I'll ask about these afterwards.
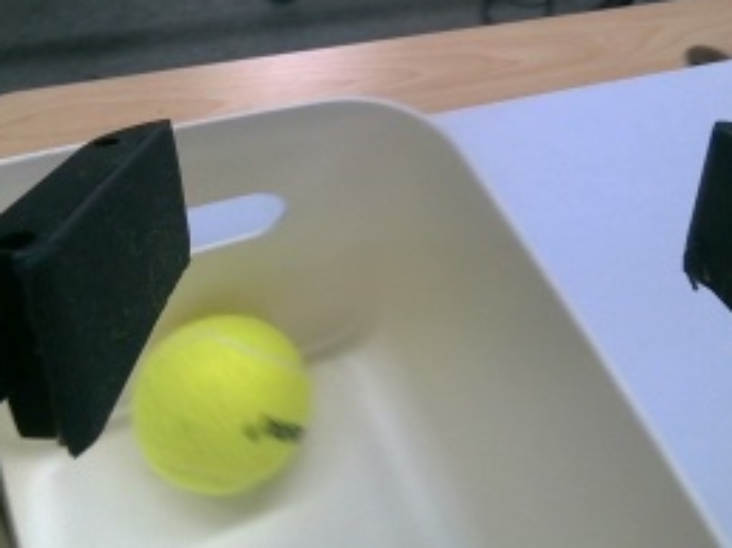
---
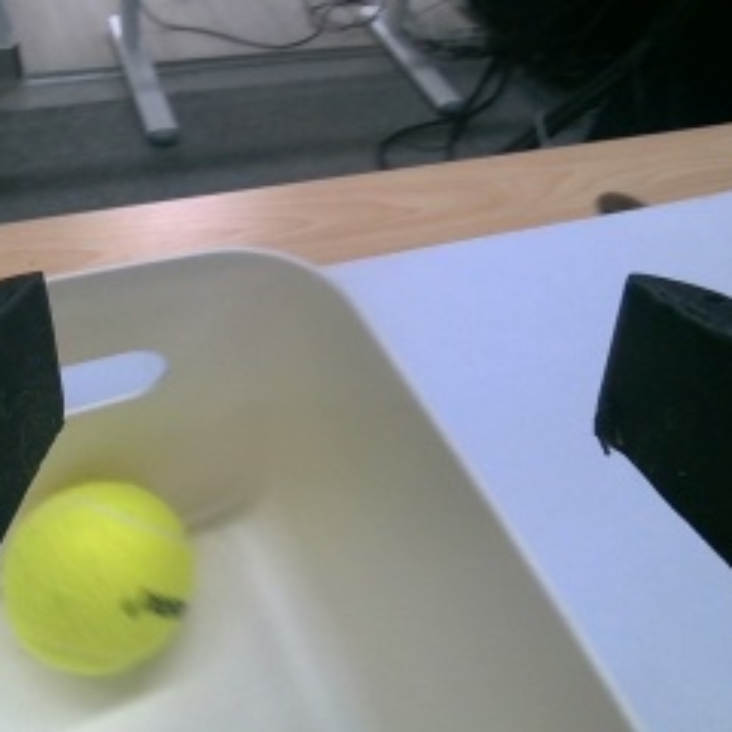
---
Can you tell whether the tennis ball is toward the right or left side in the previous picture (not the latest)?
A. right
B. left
B. left
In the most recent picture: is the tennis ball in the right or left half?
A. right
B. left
B. left
